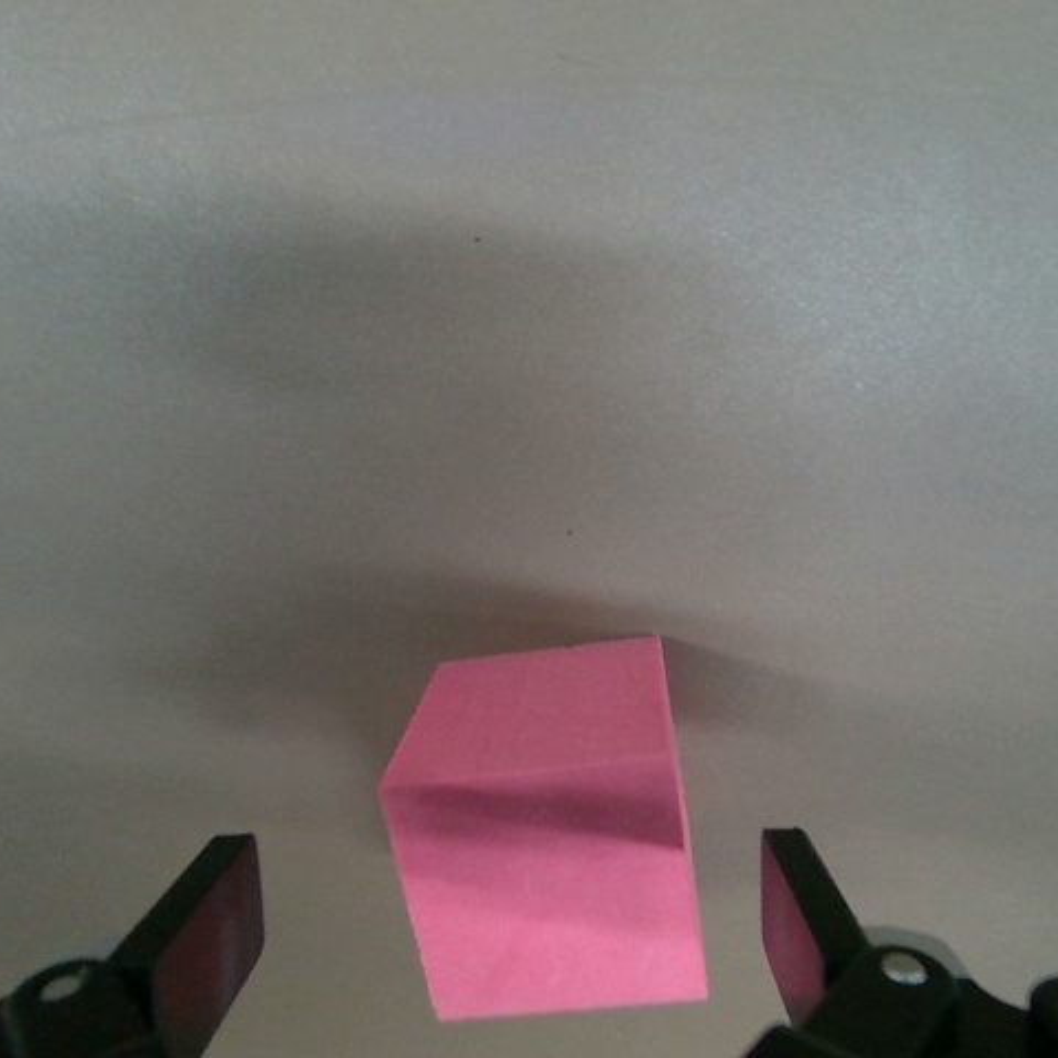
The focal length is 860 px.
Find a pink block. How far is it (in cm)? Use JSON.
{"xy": [532, 781], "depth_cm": 15.8}
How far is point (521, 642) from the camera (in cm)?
22.4
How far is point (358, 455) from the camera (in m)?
0.213
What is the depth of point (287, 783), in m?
0.241
